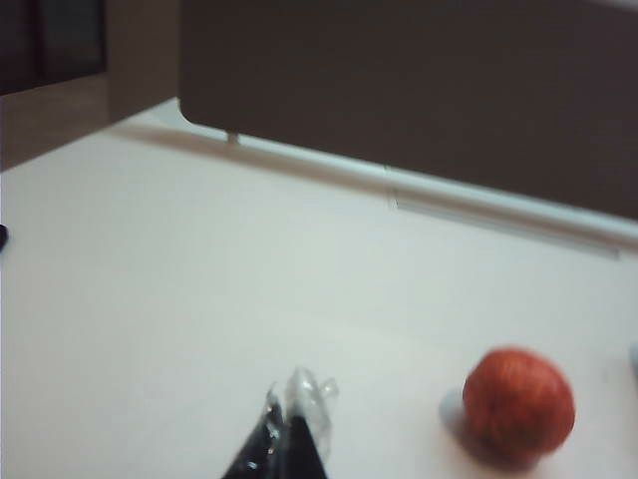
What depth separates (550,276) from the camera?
2.034 ft

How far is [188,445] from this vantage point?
0.949ft

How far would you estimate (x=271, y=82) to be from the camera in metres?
0.78

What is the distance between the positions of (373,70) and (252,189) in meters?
0.29

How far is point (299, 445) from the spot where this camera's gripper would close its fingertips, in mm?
11

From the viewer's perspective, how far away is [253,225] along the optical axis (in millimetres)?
575

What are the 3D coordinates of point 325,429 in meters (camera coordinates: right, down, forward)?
(-0.001, 0.133, 0.319)

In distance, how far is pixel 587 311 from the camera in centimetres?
55.4

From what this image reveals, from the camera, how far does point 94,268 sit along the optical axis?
42.8 cm

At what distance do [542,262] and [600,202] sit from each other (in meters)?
0.26

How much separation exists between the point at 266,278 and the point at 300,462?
398mm

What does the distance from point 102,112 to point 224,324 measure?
9.528 feet

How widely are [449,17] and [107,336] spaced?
0.65m

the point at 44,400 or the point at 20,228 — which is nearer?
the point at 44,400

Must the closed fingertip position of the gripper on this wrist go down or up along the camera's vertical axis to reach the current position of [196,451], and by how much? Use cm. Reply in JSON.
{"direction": "down", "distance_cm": 9.5}

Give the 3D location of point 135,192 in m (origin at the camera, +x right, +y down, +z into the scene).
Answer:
(-0.250, -0.063, 0.590)

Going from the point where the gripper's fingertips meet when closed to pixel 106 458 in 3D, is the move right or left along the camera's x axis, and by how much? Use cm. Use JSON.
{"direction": "left", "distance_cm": 12.2}

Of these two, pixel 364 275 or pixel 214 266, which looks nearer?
pixel 214 266

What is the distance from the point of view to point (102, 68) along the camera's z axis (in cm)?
311.9

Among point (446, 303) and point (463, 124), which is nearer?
point (446, 303)

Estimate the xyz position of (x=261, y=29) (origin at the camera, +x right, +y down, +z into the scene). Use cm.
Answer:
(-10.7, -34.3, 73.7)

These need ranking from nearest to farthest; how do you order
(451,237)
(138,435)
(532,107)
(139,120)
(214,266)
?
1. (138,435)
2. (214,266)
3. (451,237)
4. (532,107)
5. (139,120)

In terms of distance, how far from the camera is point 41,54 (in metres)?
2.76

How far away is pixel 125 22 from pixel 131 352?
112.49 inches

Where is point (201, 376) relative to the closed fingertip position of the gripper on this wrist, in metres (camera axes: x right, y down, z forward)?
(-0.085, 0.064, 0.245)

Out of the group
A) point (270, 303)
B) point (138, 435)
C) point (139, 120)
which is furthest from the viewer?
point (139, 120)

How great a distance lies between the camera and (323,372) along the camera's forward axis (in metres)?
0.37
